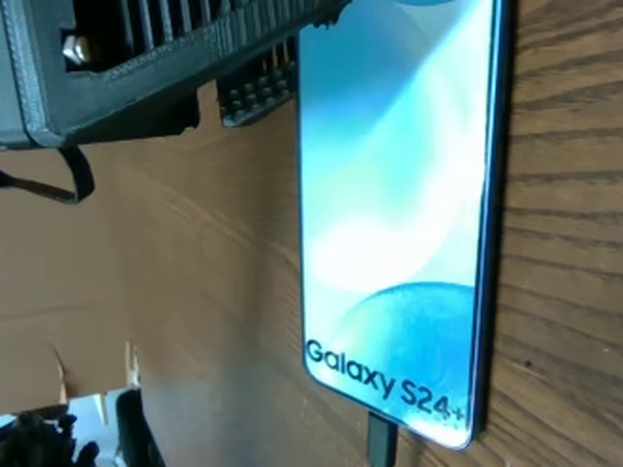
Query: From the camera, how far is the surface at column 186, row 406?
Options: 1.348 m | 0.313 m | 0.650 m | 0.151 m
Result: 0.650 m
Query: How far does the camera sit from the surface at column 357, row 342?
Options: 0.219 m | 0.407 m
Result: 0.219 m
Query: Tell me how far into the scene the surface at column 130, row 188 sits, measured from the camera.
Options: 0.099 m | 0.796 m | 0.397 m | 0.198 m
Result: 0.796 m
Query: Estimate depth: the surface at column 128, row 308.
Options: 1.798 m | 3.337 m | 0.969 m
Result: 0.969 m
